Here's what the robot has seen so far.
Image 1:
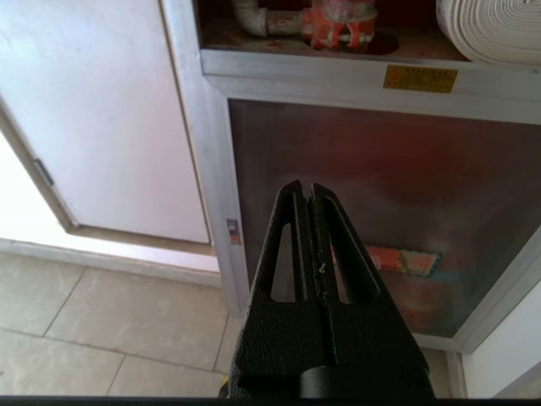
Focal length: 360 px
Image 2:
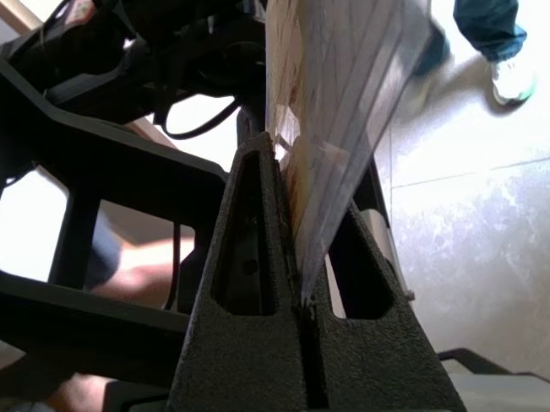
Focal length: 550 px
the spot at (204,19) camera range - 48 cm
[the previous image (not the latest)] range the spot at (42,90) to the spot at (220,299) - 82 cm
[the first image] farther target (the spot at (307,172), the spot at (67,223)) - the spot at (67,223)
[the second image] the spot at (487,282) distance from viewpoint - 133 cm
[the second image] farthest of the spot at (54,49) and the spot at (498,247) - the spot at (498,247)
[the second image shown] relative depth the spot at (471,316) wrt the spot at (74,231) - 107 cm
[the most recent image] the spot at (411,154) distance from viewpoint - 162 cm
